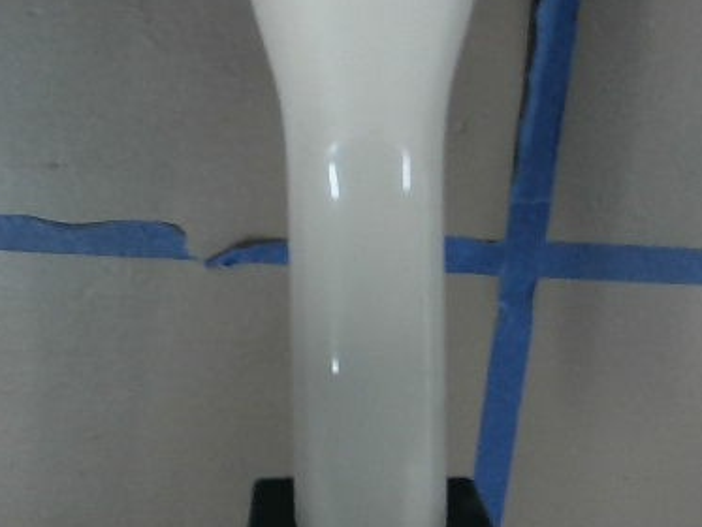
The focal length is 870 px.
How far into the scene is the surface at x=44, y=262, counting from the camera? In millimeters, please. Leave out the unit. -> 218
Give the range difference of the surface at x=648, y=245 relative to the surface at x=349, y=415. In millimeters, please. Leave out the unit. -> 99
Camera distance of the surface at x=638, y=339? In millimeters, please. Leave out the unit. -> 230
Estimate how far from the lens the surface at x=674, y=136 is. In millimeters, please. Leave out the unit. -> 207
So is the surface at x=4, y=166 further from the camera than 100 millimetres, would you say? -> Yes
Camera-to-surface at x=166, y=337 range? In millimeters, please. Leave out the unit. -> 228
